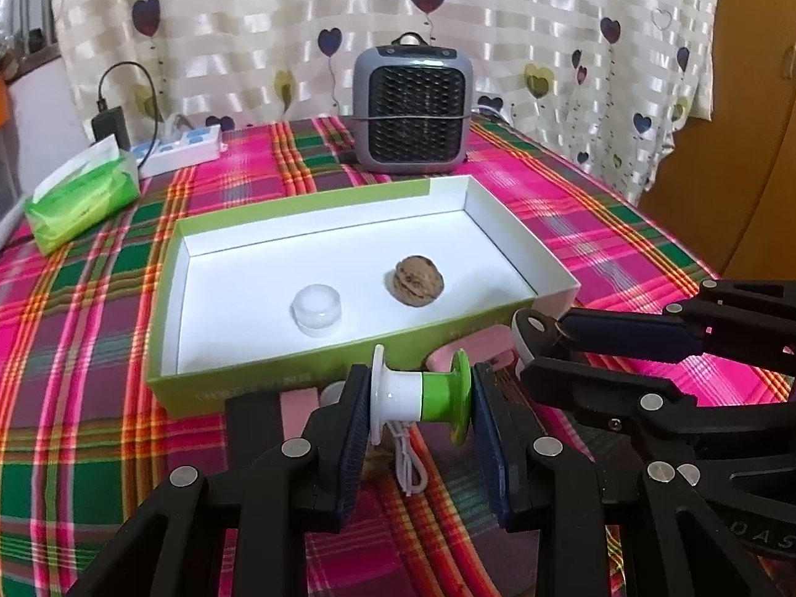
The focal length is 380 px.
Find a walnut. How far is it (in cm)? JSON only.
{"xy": [417, 280], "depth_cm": 22.7}
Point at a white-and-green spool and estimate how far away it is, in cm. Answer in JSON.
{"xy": [420, 395], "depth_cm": 11.4}
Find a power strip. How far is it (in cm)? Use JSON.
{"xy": [183, 148], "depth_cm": 37.8}
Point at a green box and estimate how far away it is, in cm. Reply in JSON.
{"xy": [246, 383], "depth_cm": 15.8}
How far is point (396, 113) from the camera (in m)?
0.341
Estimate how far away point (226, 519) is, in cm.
6.1
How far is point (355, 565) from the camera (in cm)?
12.1
